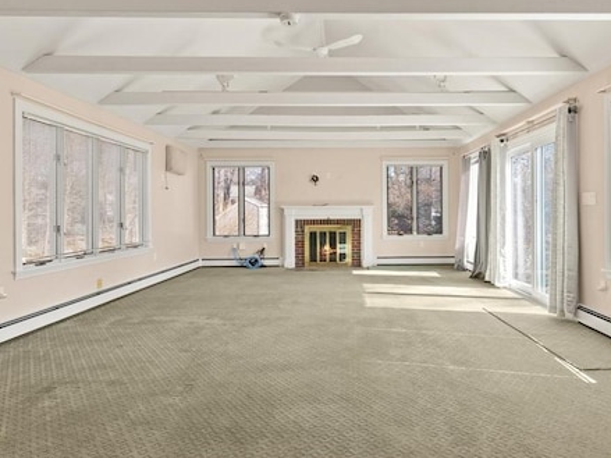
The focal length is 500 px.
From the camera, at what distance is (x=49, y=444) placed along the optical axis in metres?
2.63

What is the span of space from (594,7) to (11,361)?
5011mm

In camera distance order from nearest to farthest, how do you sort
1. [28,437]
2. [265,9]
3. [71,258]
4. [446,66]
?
1. [28,437]
2. [265,9]
3. [446,66]
4. [71,258]

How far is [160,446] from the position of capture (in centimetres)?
256

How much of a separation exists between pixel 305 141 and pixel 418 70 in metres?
5.16

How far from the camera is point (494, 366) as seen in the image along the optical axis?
357 cm

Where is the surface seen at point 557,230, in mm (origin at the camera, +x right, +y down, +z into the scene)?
(2707, 17, 5139)

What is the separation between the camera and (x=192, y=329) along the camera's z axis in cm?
503

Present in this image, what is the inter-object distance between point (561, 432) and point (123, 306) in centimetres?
520

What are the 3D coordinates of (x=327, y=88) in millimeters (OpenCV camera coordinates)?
(423, -2578, 9097)

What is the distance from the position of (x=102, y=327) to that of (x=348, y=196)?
6272 mm

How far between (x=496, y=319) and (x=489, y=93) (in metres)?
2.85

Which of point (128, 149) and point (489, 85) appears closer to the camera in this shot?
point (489, 85)

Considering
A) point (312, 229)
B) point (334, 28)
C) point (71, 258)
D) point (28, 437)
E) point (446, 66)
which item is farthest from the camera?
point (312, 229)

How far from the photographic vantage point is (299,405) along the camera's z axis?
9.81 ft

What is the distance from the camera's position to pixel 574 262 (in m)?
4.89

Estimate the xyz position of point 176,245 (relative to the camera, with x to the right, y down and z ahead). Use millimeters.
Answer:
(-2325, 295, 9440)

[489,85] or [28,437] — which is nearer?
[28,437]

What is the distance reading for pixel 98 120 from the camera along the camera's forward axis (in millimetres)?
6508

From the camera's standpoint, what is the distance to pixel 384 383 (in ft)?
10.8

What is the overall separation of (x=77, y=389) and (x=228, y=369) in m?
0.96

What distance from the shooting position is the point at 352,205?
1041cm

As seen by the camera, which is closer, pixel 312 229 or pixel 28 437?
pixel 28 437
